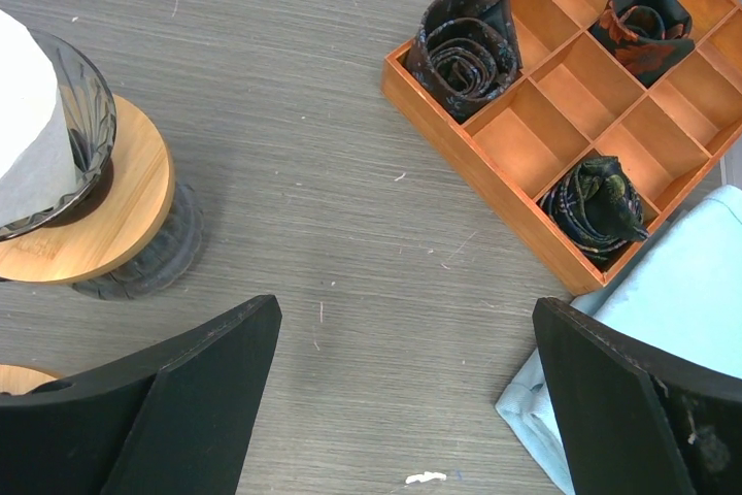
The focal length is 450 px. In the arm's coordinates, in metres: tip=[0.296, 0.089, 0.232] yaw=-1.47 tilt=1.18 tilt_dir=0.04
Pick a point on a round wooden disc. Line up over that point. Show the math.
Round wooden disc: pixel (72, 252)
Where the gripper would land: (367, 357)
Error right in the image: about -0.167 m
Error up in the image: about 0.046 m
Image right, in the arm's axes = (cos(yaw), sin(yaw)) = (cos(-1.47), sin(-1.47)) = (0.101, -0.995)
Image up, in the arm's axes = (-sin(yaw), cos(yaw)) = (0.995, 0.101)
Move = error right * image right + error up * image up = -0.167 * (0.101, -0.995) + 0.046 * (0.995, 0.101) = (0.029, 0.171) m
Target = tip + move = (0.296, 0.089) + (0.029, 0.171) = (0.325, 0.260) m
Distance to move = sqrt(0.029^2 + 0.171^2) = 0.173 m
Lined up before the move (within 0.02 m)? 0.173 >= 0.02, so no
